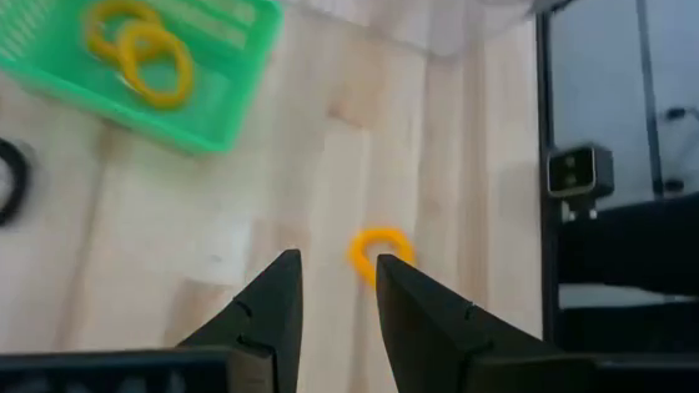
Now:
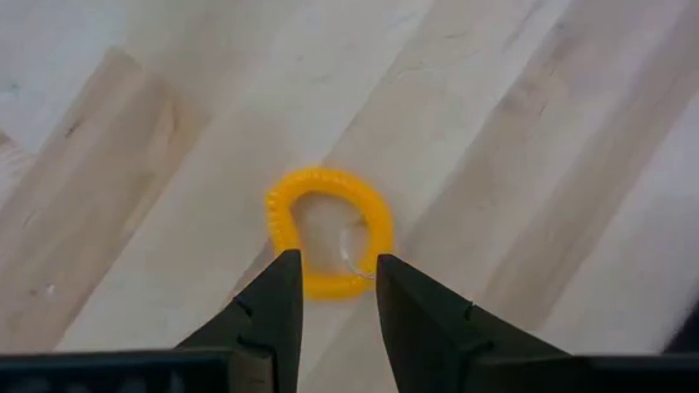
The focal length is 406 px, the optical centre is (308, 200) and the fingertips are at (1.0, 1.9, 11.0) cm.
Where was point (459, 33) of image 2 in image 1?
[388, 148]
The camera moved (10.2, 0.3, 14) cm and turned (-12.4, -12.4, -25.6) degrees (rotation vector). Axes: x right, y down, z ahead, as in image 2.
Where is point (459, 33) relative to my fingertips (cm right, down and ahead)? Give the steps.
Same point in image 1: (388, 148)
Lens distortion: small
Without the rotation = (388, 148) rotated by (12.4, 12.4, 25.6) degrees = (526, 116)
Shift in y = 116 - 33 = 83 px
Pixels from centre = 116 - 200 = -84 px
Depth = (focal length * move down - pixels from centre * move ahead) / shift = (406 * 0.3 - (-84) * 14) / 83 = (121.8 - (-1176)) / 83 = 1297.8 / 83 = 15.6 cm
Right of the camera ~ 5.9 cm
Down from the camera ~ -6.6 cm
From the fingertips = (right, down, depth) - fingertips = (5.9, -6.6, 15.6) - (1.0, 1.9, 11.0) = (4.9, -8.5, 4.6) cm
Between the fingers? no
